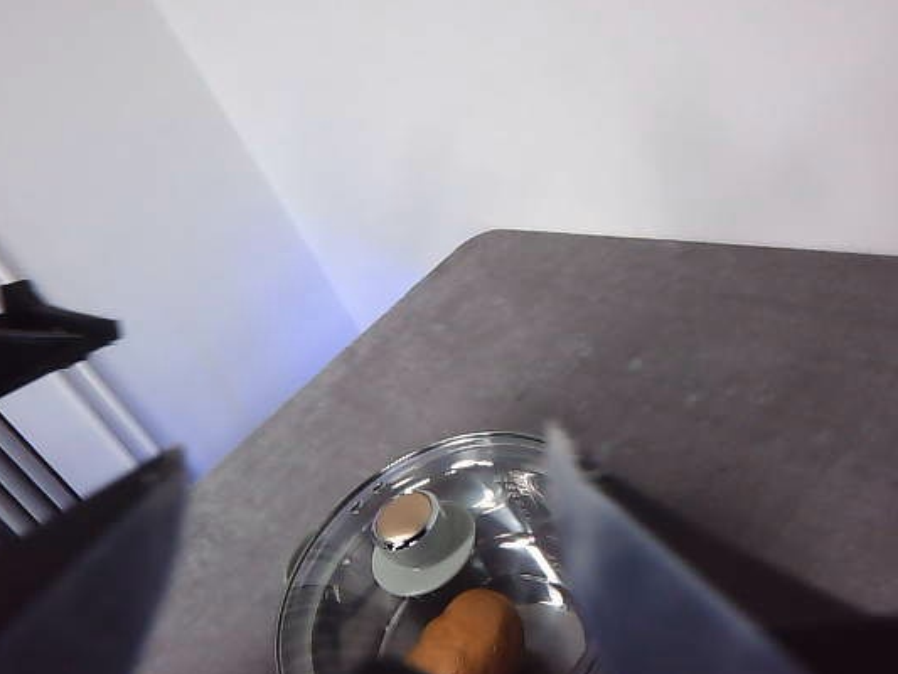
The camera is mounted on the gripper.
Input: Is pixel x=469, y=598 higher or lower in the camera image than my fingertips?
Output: Lower.
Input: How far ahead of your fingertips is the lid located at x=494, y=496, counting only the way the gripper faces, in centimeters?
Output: 34.9 centimeters.
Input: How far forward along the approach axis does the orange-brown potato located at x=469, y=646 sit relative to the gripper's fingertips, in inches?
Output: 9.9 inches.
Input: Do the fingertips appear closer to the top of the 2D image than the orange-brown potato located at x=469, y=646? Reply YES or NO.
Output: YES.
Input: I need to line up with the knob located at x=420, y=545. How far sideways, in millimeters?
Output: Right: 29 millimeters.
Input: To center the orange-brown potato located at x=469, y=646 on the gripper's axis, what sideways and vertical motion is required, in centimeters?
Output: Right: 6.1 centimeters, down: 28.8 centimeters.
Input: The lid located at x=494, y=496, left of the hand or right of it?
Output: Right.
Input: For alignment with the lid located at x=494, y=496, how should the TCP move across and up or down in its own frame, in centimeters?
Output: Right: 8.9 centimeters, down: 24.6 centimeters.
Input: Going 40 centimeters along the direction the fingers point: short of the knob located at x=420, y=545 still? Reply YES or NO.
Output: NO.
